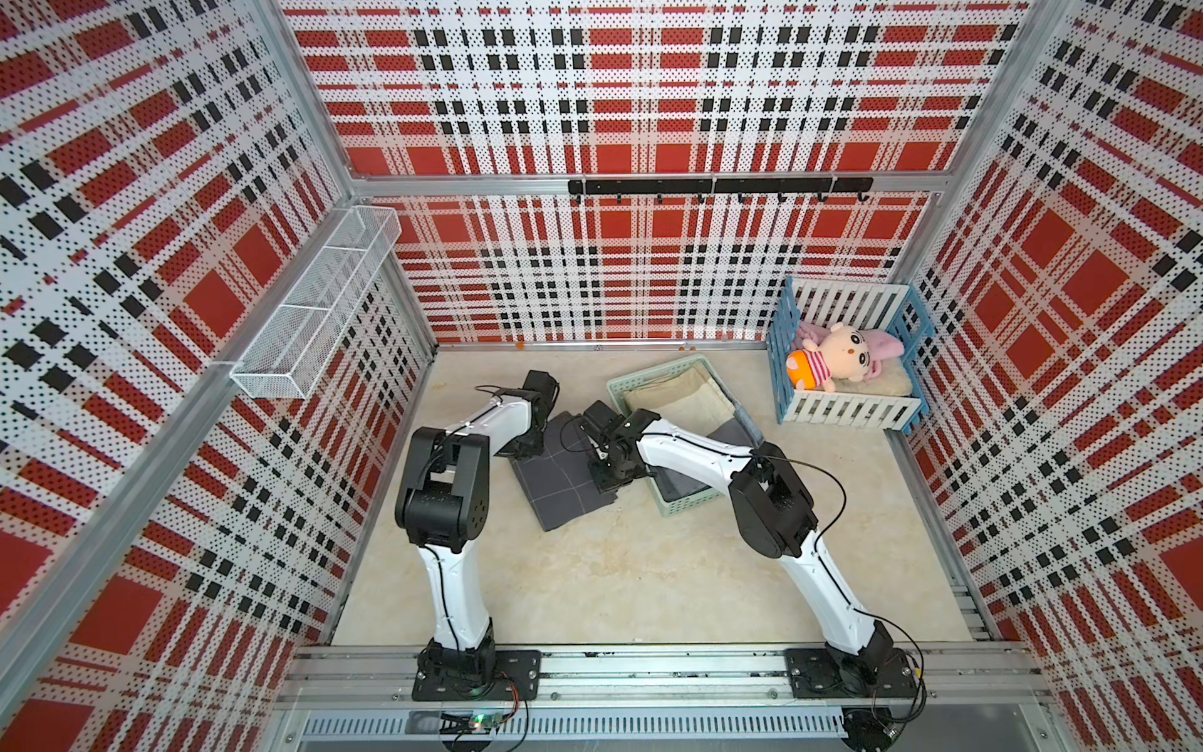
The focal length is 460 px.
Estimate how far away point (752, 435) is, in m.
0.95
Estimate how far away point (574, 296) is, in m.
1.18
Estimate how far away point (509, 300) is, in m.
1.19
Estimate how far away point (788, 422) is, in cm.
107.1
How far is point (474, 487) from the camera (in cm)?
53.6
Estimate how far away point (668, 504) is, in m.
0.87
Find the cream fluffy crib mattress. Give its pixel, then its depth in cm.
(893, 378), 104.9 cm
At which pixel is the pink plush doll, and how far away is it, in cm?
(827, 355), 98.6 cm
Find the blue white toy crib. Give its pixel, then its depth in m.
(899, 307), 1.114 m
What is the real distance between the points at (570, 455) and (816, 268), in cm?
73.6
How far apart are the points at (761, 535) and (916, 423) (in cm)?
65.7
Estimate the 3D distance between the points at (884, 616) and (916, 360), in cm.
62.8
